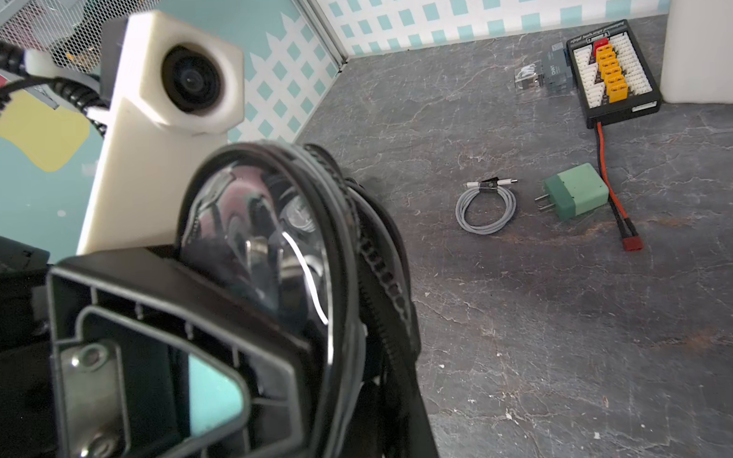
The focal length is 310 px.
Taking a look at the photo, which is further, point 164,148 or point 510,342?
point 510,342

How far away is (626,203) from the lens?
0.300 meters

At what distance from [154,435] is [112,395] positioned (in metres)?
0.015

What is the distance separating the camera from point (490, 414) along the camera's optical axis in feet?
0.917

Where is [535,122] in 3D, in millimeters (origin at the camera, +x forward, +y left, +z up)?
(402, -224, 132)

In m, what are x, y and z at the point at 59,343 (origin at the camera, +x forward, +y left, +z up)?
(0.083, 0.077, -0.027)

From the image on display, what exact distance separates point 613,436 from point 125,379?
0.312 metres

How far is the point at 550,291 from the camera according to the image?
0.301 m

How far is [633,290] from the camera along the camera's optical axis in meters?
0.265

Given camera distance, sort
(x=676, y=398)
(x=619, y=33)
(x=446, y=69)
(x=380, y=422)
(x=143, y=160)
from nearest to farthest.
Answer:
(x=380, y=422), (x=143, y=160), (x=676, y=398), (x=619, y=33), (x=446, y=69)

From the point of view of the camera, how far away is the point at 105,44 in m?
0.113

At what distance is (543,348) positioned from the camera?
0.282m

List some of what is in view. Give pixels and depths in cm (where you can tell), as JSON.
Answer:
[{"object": "small grey cable coil", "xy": [485, 206]}, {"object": "teal-green plug adapter", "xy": [575, 192], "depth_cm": 30.5}]

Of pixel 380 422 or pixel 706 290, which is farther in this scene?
pixel 706 290

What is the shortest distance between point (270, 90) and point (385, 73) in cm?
27.7

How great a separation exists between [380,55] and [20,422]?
0.751 meters

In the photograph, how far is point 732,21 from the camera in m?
0.233

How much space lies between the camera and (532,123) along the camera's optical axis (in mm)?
403
